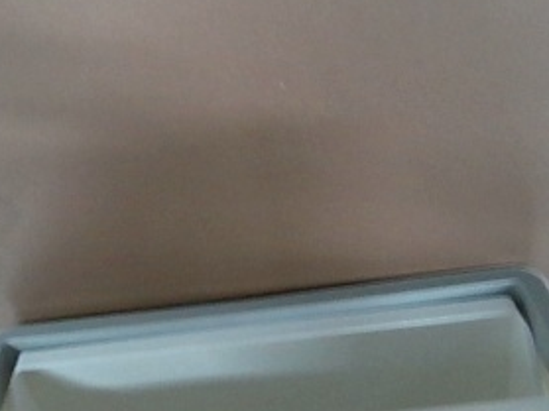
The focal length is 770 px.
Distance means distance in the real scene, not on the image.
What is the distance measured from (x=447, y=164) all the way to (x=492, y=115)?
0.03 meters

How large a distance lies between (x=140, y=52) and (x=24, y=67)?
0.170ft

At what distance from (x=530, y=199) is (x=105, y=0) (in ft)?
0.70

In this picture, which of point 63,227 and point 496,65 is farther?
point 63,227

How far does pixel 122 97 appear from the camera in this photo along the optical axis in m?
0.33

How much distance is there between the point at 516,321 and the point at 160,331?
0.17m

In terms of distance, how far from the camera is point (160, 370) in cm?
38.9

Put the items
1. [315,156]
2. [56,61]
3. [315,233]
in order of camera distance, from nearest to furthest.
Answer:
1. [56,61]
2. [315,156]
3. [315,233]

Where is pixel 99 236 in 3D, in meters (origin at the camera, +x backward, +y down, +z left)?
(-0.373, 0.015, 0.087)

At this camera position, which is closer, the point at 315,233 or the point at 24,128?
the point at 24,128

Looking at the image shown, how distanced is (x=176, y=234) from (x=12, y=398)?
4.50 inches

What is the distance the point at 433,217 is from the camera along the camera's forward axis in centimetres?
37.2

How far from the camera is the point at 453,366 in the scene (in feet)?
1.28

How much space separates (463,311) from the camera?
0.38m

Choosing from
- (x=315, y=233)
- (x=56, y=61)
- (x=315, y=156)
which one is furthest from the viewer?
(x=315, y=233)

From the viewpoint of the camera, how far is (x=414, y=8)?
1.028 feet

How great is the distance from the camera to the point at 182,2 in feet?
1.01

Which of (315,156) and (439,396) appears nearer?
(315,156)

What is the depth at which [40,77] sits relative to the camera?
324 millimetres

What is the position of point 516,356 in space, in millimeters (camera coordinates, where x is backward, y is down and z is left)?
(-383, 73, -116)

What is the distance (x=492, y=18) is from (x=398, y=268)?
0.437ft

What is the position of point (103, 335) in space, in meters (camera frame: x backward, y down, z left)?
(-0.389, 0.066, 0.088)

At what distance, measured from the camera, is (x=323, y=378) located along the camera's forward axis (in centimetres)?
39.1
